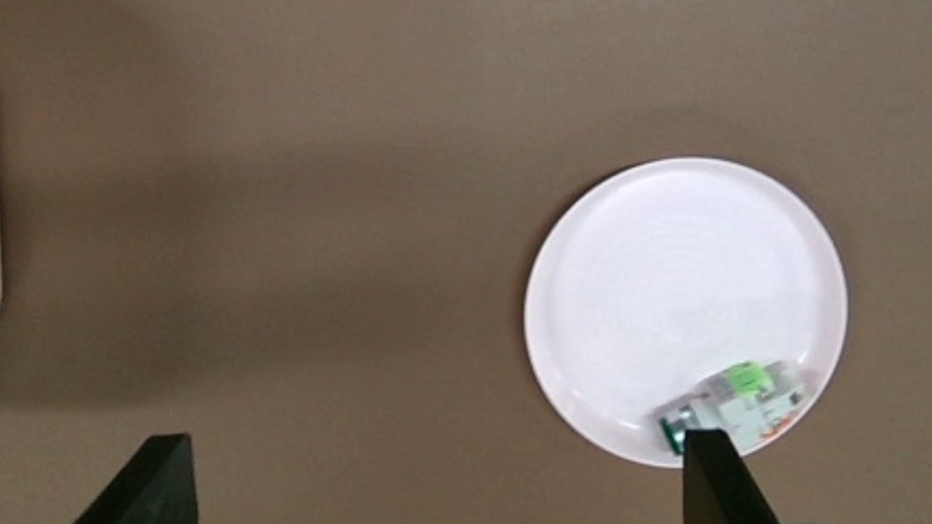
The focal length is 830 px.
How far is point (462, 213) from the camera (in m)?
0.490
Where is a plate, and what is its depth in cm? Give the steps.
Pixel: (688, 271)
Edges: (526, 339), (845, 281)
Size in the image = √((845 - 526)² + (339 - 281)²) = 324 px
Real size ≈ 18.6 cm
Distance from the camera = focal length · real size / size in the image = 830 · 18.6 / 324 = 47.6 cm
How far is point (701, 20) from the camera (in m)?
0.474
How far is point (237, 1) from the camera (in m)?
0.476
